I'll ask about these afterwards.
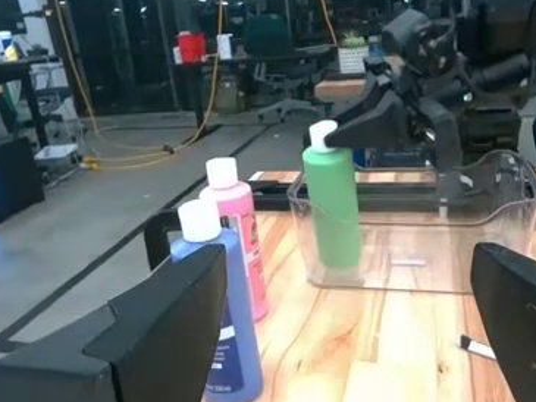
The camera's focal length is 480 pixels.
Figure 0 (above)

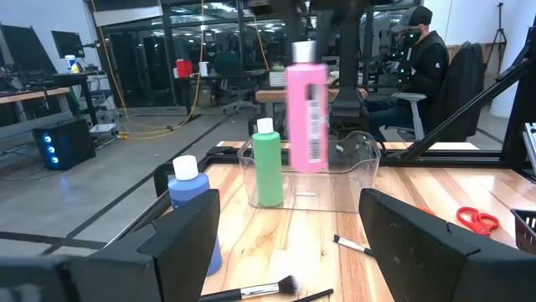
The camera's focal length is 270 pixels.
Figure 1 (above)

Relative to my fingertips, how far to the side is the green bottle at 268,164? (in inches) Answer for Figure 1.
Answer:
left: 0.6
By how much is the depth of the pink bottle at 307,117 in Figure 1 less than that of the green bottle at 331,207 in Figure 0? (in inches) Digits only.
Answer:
5.8
